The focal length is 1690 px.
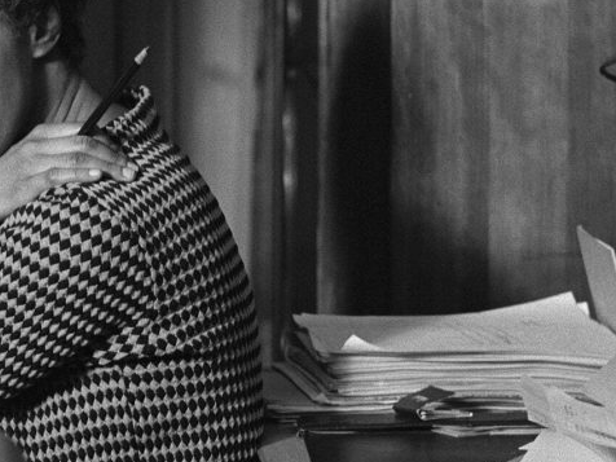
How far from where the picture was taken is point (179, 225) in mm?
1603

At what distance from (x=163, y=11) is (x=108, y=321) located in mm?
2498

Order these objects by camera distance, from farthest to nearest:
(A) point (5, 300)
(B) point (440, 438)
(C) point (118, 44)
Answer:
(C) point (118, 44) → (B) point (440, 438) → (A) point (5, 300)

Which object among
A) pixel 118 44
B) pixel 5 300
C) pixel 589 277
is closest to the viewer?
pixel 5 300

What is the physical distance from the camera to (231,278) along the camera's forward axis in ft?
5.50

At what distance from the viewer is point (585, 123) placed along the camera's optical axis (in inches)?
102

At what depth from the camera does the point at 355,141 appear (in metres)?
2.84

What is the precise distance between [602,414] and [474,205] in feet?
2.84

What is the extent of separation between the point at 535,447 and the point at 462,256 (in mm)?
849

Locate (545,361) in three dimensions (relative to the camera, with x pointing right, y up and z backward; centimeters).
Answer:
(29, -16, -214)

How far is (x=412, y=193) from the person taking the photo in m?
2.58

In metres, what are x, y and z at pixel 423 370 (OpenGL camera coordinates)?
(0.14, -0.18, -2.14)

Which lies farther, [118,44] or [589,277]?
[118,44]

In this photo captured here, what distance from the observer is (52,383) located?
1623mm

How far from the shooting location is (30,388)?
1624 mm

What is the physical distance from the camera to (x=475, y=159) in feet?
8.44

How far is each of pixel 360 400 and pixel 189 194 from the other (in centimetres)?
56

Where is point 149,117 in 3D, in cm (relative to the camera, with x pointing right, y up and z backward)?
(-16, 12, -172)

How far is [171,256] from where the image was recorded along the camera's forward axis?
62.7 inches

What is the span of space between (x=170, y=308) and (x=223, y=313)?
0.23 feet

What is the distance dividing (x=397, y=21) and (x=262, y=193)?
1.48 metres

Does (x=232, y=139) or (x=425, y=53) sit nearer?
(x=425, y=53)

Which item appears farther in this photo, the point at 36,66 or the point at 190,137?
the point at 190,137
